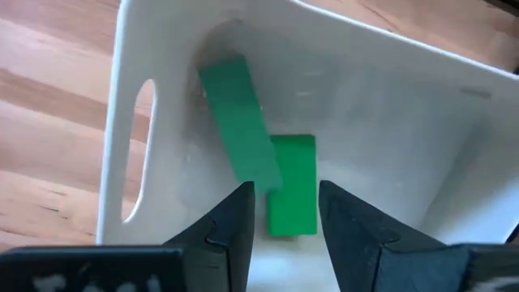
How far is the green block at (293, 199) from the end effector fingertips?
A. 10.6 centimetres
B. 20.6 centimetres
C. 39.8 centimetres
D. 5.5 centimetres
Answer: D
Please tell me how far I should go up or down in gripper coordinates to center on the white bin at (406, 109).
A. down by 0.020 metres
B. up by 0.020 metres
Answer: B
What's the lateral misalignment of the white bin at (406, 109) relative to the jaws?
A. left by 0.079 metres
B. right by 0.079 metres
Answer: B
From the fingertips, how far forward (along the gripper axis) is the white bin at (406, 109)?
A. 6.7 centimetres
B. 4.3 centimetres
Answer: A
